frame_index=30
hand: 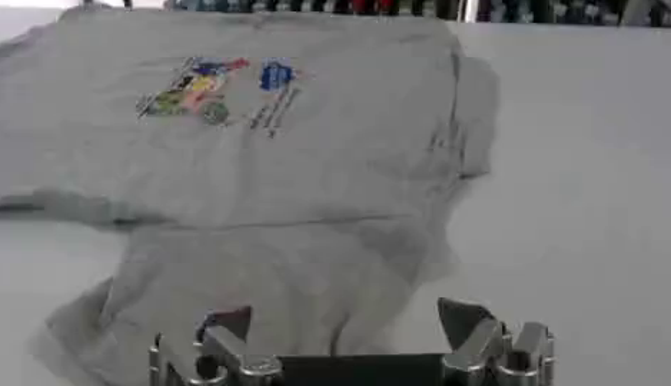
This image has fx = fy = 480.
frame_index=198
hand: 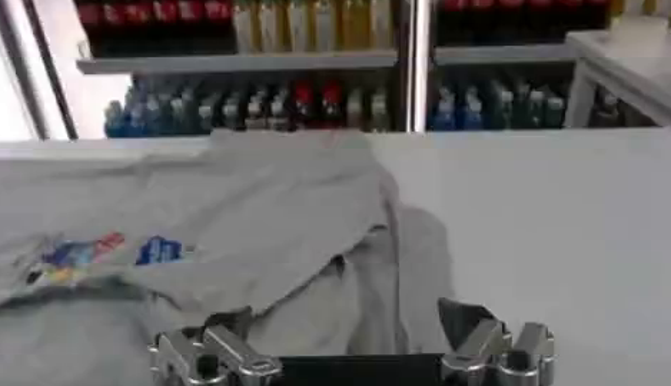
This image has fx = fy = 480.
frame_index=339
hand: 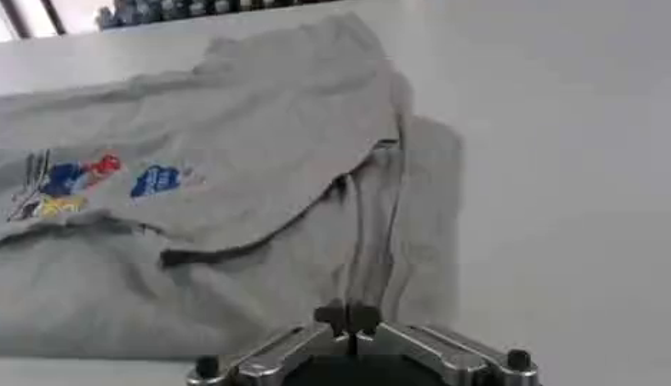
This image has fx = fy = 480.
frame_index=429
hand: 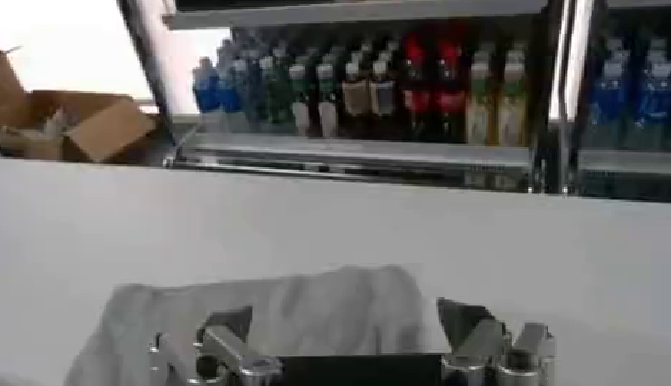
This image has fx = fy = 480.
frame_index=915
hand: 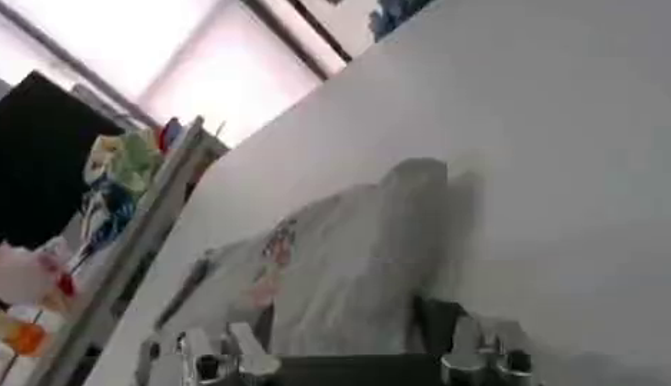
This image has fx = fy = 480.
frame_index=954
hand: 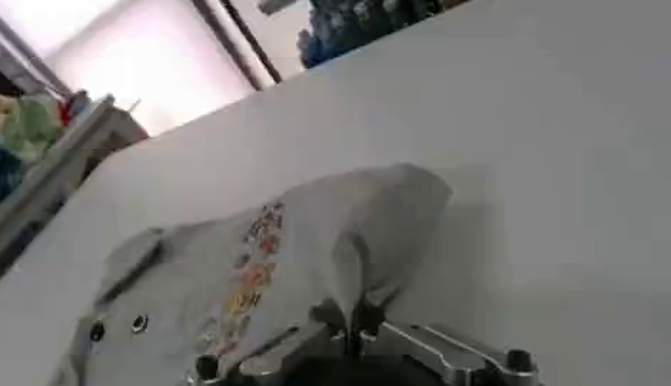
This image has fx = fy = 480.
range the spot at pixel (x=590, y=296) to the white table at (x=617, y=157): 8 centimetres.
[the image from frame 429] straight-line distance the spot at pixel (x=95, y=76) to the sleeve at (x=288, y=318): 243 centimetres.
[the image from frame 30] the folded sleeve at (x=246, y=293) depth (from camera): 27 centimetres.
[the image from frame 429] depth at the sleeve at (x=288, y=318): 25 centimetres.
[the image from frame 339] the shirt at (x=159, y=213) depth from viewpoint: 33 centimetres.
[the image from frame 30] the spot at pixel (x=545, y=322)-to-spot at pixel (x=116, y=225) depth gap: 7 centimetres.
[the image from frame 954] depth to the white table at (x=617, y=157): 23 centimetres.
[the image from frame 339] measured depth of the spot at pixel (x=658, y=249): 26 centimetres.
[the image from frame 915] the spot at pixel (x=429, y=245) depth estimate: 24 centimetres.
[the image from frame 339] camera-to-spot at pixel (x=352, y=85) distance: 44 centimetres.
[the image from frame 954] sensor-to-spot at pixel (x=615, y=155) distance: 23 centimetres.
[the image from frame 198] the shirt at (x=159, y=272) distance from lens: 35 centimetres.
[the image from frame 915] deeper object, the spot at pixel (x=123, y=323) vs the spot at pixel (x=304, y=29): The spot at pixel (x=304, y=29).
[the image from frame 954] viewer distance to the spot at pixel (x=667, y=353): 16 centimetres.
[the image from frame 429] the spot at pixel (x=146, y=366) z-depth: 24 centimetres.
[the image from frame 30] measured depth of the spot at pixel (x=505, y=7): 138 centimetres.
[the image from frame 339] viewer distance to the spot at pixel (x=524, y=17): 51 centimetres.
